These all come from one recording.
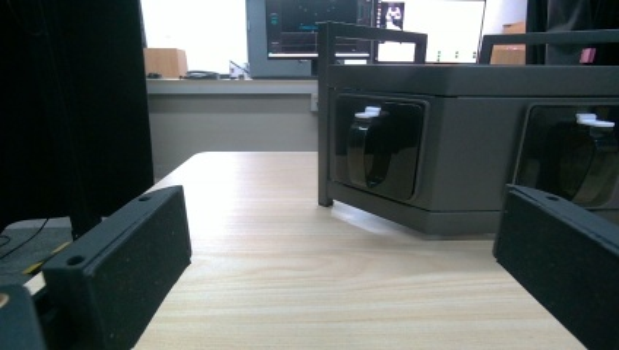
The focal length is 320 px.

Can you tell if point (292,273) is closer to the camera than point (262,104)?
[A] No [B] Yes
[B]
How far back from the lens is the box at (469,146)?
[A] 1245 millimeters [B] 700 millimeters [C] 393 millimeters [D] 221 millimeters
[D]
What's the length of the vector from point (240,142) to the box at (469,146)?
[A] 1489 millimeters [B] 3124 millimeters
[A]
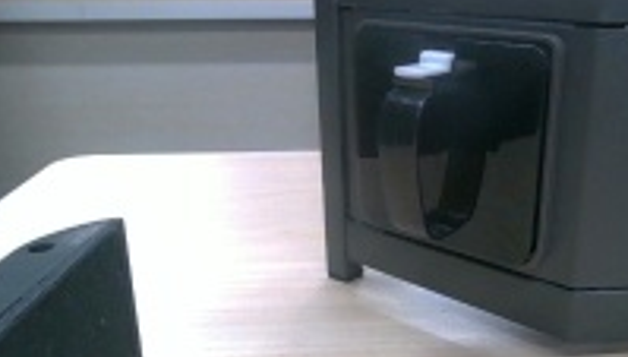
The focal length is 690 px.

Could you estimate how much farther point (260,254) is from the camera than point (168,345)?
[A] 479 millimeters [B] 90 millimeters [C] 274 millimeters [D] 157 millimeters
[B]
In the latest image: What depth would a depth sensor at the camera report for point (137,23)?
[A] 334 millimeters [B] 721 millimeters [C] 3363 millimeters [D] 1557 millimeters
[D]
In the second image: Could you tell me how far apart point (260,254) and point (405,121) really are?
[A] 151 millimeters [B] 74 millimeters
[A]
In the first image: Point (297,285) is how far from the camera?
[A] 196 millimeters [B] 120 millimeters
[A]
